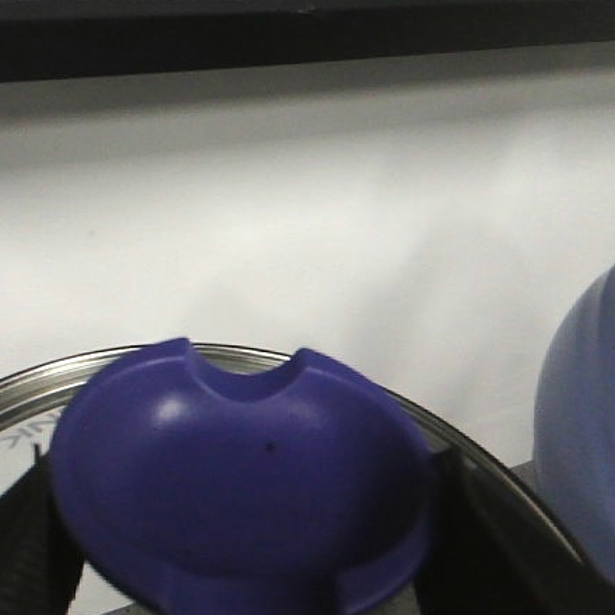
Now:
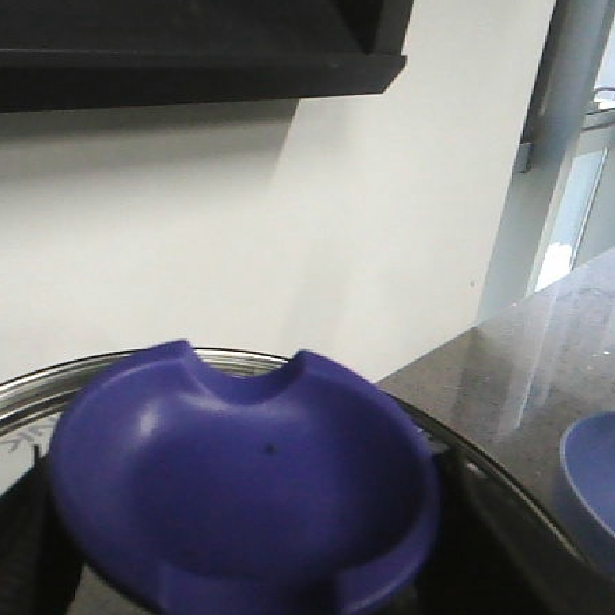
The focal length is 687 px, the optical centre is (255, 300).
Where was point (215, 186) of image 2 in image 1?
[604, 138]
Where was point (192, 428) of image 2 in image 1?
moved
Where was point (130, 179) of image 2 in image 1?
[516, 128]
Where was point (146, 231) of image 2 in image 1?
[522, 184]
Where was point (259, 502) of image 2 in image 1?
moved
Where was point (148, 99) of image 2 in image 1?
[575, 35]
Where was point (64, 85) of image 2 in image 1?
[499, 22]
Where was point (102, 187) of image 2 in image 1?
[487, 137]
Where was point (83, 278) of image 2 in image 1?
[454, 230]
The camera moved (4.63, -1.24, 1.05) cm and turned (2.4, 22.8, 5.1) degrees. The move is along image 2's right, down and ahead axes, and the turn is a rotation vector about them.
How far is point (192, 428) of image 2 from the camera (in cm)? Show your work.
Match in image 1: it moved, so can't triangulate
Depth by eye ≈ 12.0 cm
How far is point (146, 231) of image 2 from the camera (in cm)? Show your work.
Match in image 1: (522, 184)
Lens distortion: small
Without the rotation = (522, 184) rotated by (-2.4, -22.8, -5.1) degrees = (227, 210)
Parallax in x = 227 - 146 = 81 px
Pixels from centre = 227 - 255 = -28 px
Depth = (focal length * move right - pixels from centre * move ahead) / parallax = (687 * 4.63 - (-28) * 1.05) / 81 = (3180.81 - (-29.4)) / 81 = 3210.21 / 81 = 39.6 cm
